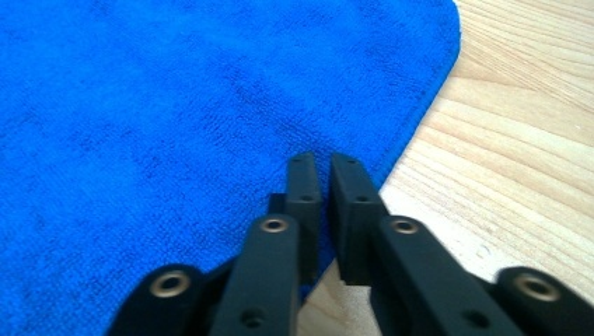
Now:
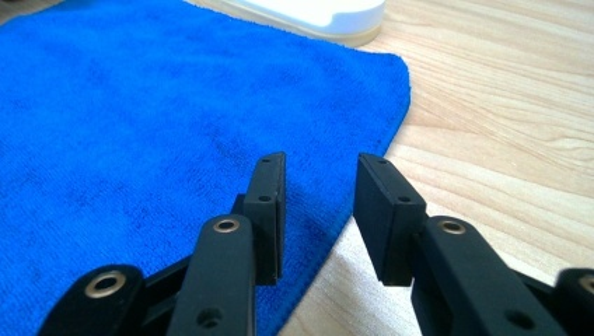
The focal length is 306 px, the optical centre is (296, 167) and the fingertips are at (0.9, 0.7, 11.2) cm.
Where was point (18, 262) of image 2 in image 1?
[20, 208]
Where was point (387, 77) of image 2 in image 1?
[434, 20]
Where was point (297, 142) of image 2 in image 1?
[328, 90]
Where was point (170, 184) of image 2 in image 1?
[184, 131]
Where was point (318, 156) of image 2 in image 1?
[352, 106]
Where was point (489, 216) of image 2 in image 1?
[546, 184]
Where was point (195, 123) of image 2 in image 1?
[212, 64]
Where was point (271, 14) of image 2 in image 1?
out of view
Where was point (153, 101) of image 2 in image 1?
[164, 37]
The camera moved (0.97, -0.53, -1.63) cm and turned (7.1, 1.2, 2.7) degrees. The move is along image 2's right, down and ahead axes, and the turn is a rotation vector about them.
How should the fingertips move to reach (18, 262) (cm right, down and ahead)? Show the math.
Match in image 1: (20, 208)
Lens distortion: small
Without the rotation = (20, 208) rotated by (-7.1, -1.2, -2.7) degrees = (3, 263)
Disparity in x = 3 - 18 = -15 px
Pixels from centre = 3 - 296 = -293 px
Depth = (focal length × move right - pixels from centre × move ahead) / disparity = (306 × 0.97 - (-293) × (-1.63)) / (-15) = (296.82 - 477.59) / (-15) = -180.77 / (-15) = 12.1 cm
Right of the camera = (x - centre x) × depth / focal length = (18 - 296) × 12.1 / 306 = -11.0 cm
Down from the camera = (y - centre y) × depth / focal length = (262 - 167) × 12.1 / 306 = 3.8 cm
Offset = (right, down, depth) - fingertips = (-11.0, 3.8, 12.1) - (0.9, 0.7, 11.2) = (-11.9, 3.1, 0.9) cm
Would closing now pinch that exact spot? no
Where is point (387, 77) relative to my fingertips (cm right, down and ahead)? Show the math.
Match in image 1: (434, 20)
Lens distortion: small
Without the rotation = (434, 20) rotated by (-7.1, -1.2, -2.7) degrees = (414, 60)
Disparity in x = 414 - 387 = 27 px
Pixels from centre = 414 - 296 = 118 px
Depth = (focal length × move right - pixels from centre × move ahead) / disparity = (306 × 0.97 - 118 × (-1.63)) / 27 = (296.82 - (-192.34)) / 27 = 489.16 / 27 = 18.1 cm
Right of the camera = (x - centre x) × depth / focal length = (387 - 296) × 18.1 / 306 = 5.4 cm
Down from the camera = (y - centre y) × depth / focal length = (77 - 167) × 18.1 / 306 = -5.3 cm
Offset = (right, down, depth) - fingertips = (5.4, -5.3, 18.1) - (0.9, 0.7, 11.2) = (4.5, -6.0, 6.9) cm
Would closing now pinch that exact spot? no
